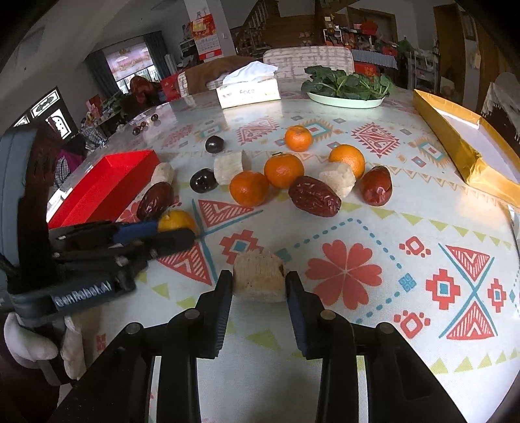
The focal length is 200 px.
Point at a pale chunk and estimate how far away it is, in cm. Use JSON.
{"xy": [259, 277], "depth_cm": 10.7}
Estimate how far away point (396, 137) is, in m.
0.217
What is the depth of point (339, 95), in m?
0.294
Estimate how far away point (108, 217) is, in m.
0.214
